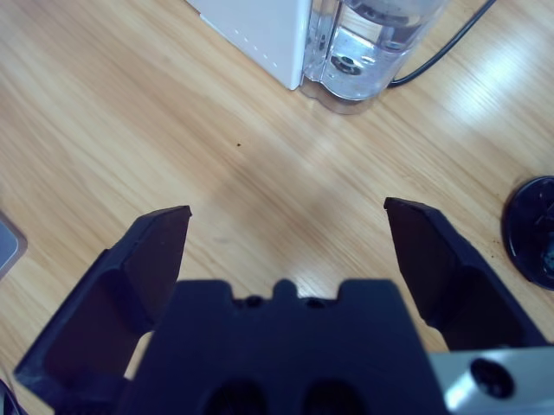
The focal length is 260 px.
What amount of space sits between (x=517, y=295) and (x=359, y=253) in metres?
0.155

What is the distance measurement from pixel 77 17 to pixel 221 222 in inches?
10.44

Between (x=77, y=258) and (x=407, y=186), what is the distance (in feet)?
1.020

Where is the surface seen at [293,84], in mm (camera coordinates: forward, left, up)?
(241, -9, 127)

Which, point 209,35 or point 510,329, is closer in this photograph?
point 510,329

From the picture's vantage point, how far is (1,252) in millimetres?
219

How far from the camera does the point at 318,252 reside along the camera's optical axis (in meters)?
0.237

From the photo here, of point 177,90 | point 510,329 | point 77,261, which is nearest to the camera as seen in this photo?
point 510,329

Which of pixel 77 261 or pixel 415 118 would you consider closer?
pixel 77 261

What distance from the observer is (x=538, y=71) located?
0.265m

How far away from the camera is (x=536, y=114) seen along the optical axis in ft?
0.849

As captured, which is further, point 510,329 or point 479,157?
point 479,157

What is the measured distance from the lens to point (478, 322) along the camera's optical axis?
0.071m

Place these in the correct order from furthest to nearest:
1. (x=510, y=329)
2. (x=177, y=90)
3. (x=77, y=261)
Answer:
(x=177, y=90) > (x=77, y=261) > (x=510, y=329)

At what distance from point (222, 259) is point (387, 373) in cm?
20.5

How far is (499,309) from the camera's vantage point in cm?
6.4

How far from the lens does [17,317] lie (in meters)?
0.220

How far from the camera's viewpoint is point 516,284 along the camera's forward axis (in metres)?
0.239

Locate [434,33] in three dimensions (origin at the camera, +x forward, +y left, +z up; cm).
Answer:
(26.6, -15.9, 19.7)

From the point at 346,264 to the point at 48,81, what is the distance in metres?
0.342

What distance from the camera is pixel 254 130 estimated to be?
248 mm

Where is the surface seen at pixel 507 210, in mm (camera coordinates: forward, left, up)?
(244, -215, 9)

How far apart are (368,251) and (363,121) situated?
127 millimetres
